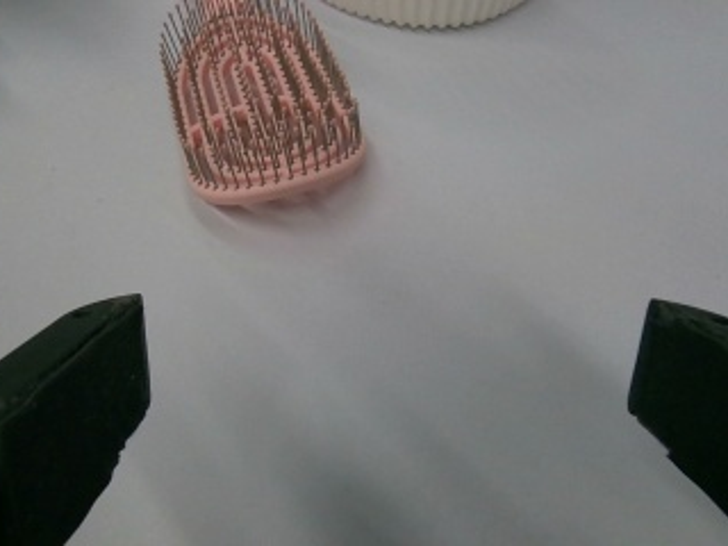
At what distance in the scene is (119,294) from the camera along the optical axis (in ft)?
0.539

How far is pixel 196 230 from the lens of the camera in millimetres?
180

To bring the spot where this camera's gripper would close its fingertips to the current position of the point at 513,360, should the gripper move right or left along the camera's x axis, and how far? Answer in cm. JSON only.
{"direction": "right", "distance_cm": 4.2}

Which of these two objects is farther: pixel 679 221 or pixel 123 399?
pixel 679 221

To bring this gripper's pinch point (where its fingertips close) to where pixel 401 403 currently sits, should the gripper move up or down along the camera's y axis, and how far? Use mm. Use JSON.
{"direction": "down", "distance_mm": 31}

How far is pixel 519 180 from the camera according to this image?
0.635 ft

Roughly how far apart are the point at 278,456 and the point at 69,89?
20.4 cm

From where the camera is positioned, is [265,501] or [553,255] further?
[553,255]

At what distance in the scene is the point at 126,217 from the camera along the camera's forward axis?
184mm

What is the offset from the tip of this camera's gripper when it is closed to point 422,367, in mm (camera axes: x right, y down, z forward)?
(14, 22, 37)

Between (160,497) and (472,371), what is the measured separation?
0.094 m

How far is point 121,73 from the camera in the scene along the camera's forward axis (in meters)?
0.234

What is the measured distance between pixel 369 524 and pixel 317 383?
0.134ft

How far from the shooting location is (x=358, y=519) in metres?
0.126

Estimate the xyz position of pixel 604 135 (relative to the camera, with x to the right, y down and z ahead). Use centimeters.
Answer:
(9.8, -5.7, 20.8)

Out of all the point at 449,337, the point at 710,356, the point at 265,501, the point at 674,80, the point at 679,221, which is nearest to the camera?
the point at 710,356

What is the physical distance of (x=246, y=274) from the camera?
0.169 metres

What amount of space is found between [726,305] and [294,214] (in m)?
0.146

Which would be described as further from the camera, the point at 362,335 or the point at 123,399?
the point at 362,335

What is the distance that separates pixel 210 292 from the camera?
16.5 centimetres

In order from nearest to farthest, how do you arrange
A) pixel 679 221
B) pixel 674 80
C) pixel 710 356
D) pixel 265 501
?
1. pixel 710 356
2. pixel 265 501
3. pixel 679 221
4. pixel 674 80

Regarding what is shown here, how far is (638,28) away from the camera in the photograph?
0.252m

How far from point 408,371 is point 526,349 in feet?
0.122

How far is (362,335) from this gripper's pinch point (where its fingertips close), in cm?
4.5

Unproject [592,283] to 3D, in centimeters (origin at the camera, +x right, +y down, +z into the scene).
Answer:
(7.5, 0.3, 16.7)

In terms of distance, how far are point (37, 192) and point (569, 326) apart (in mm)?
204

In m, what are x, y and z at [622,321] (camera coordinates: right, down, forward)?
(0.081, 0.015, 0.159)
